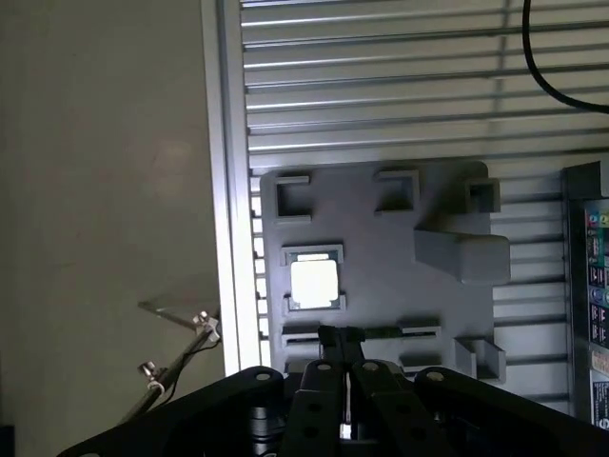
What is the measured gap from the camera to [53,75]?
4.032 feet

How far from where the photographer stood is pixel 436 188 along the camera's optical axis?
35.3cm

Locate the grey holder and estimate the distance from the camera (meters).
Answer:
(382,237), 0.354 meters

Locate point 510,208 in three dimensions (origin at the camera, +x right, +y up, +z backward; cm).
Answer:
(19.9, 2.3, -35.9)

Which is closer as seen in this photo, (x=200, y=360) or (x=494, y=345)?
(x=494, y=345)

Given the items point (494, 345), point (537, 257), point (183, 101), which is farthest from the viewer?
point (183, 101)

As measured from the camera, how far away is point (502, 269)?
0.216 metres

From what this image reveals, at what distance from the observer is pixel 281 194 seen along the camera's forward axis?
13.95 inches

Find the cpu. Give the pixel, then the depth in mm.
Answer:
(313,281), 342 mm

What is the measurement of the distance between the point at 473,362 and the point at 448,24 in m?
0.312

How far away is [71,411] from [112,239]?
60.9cm

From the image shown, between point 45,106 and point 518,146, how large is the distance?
1.422 m

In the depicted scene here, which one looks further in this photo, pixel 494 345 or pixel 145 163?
pixel 145 163

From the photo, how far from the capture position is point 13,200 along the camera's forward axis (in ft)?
4.090

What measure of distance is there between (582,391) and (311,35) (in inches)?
16.64

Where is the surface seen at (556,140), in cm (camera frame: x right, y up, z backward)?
(24.2, 8.9, -35.6)

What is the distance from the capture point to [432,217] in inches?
13.94

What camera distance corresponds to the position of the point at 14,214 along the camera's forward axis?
4.095 ft

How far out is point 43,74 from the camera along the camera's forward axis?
48.46 inches
